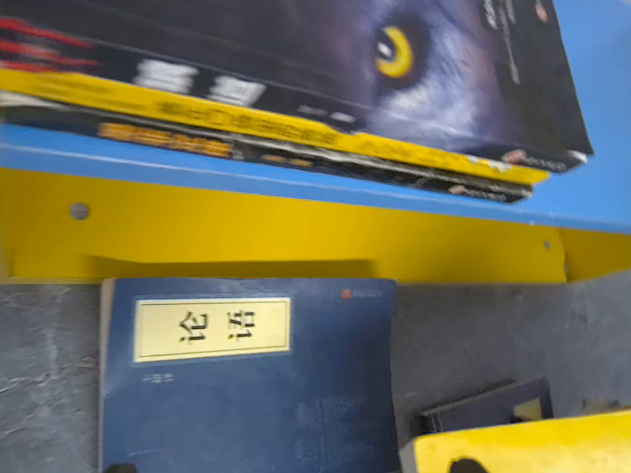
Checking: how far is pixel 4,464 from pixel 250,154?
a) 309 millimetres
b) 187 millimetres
b) 187 millimetres
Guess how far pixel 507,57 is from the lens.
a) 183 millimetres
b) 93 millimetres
a) 183 millimetres
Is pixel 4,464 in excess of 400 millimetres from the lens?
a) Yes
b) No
b) No
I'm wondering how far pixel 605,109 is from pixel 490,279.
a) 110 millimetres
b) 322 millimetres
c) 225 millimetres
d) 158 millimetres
d) 158 millimetres
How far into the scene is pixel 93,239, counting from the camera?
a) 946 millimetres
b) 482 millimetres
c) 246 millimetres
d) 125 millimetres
c) 246 millimetres
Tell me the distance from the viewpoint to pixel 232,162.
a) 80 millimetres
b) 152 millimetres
b) 152 millimetres
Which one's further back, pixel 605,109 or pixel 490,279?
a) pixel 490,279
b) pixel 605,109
a) pixel 490,279
